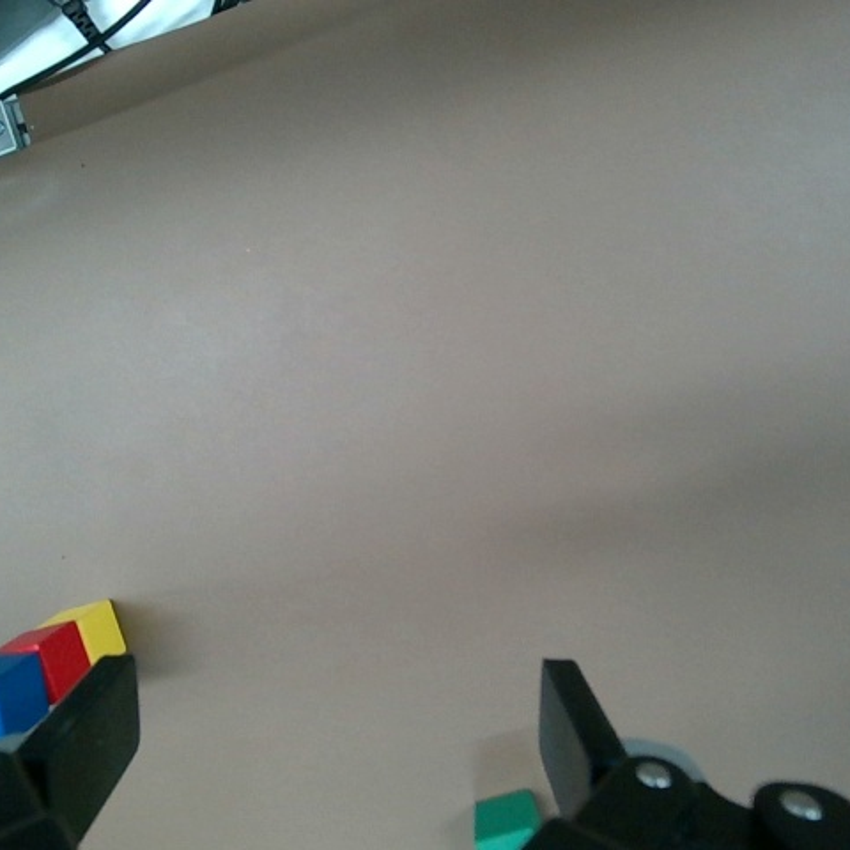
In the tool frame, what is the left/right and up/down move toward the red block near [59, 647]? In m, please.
0.241 meters to the left, 0.149 meters down
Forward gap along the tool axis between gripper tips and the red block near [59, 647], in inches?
13.6 inches
